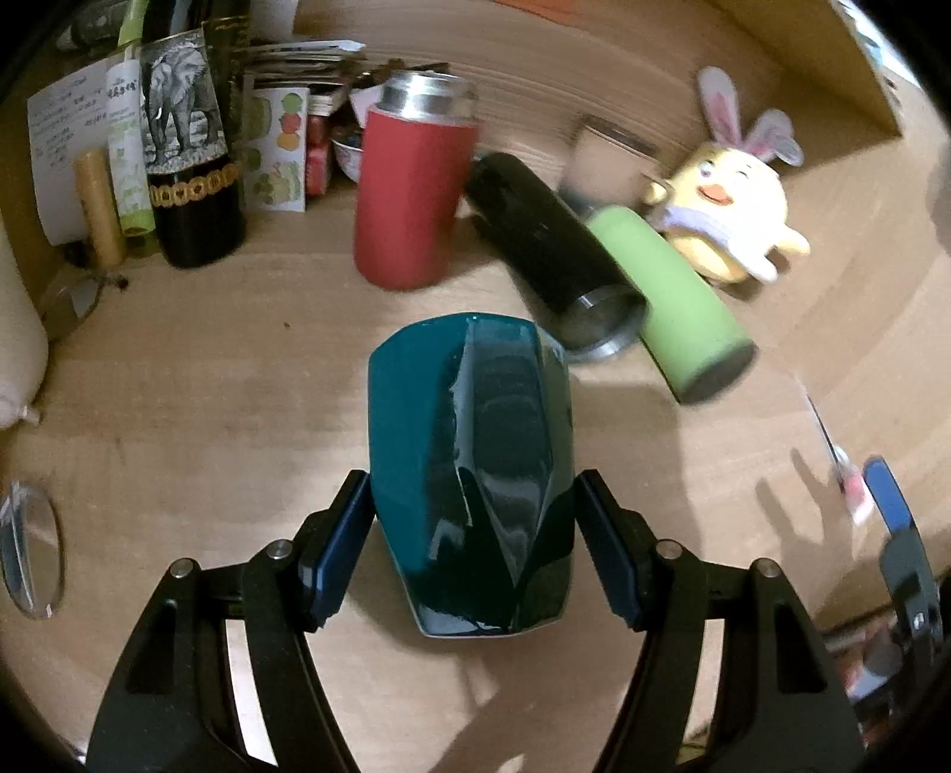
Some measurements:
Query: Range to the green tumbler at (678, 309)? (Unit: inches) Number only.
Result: 8.0
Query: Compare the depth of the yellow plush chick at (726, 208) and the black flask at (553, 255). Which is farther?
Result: yellow plush chick
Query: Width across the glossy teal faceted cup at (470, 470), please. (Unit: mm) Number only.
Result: 58
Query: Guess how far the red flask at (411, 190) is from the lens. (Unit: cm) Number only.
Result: 16.3
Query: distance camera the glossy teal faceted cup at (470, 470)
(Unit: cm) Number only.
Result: 8.9
